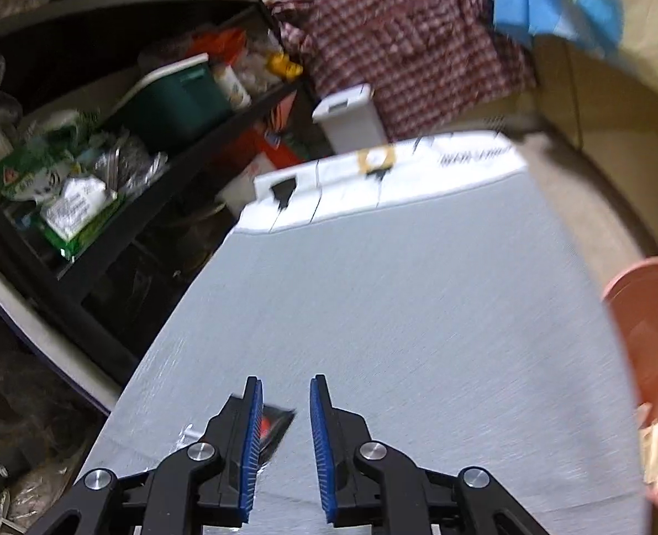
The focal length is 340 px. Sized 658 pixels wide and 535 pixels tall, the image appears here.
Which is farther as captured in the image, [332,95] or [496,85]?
[332,95]

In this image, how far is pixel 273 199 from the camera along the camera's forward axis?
0.559 metres

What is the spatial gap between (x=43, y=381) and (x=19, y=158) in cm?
31.4

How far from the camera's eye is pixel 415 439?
0.611ft

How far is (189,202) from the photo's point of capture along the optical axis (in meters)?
0.700

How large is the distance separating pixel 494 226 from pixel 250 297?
0.271 meters

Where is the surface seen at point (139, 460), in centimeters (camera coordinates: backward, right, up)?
(-23.8, -17.1, -17.5)

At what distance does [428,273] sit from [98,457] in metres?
0.370

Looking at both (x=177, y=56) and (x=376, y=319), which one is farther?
(x=177, y=56)

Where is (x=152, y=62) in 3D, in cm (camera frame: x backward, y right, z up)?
(-69.5, -43.8, 56.8)

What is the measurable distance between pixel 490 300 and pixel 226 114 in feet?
2.257

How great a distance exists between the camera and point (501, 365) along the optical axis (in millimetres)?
199

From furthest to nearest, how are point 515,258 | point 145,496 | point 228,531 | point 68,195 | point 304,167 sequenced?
point 304,167
point 68,195
point 515,258
point 228,531
point 145,496

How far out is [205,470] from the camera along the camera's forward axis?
0.210ft

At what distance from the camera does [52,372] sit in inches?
12.21

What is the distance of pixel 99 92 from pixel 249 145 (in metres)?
0.493

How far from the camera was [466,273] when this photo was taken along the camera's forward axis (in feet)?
0.907

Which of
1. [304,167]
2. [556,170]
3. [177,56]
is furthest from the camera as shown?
[556,170]

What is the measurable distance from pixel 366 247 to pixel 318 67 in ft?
3.334

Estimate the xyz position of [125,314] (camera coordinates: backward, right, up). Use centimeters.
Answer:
(-51.2, -35.3, -7.5)

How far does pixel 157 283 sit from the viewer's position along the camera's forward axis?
58.3 centimetres

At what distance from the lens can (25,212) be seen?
0.986ft

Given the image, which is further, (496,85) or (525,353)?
(496,85)
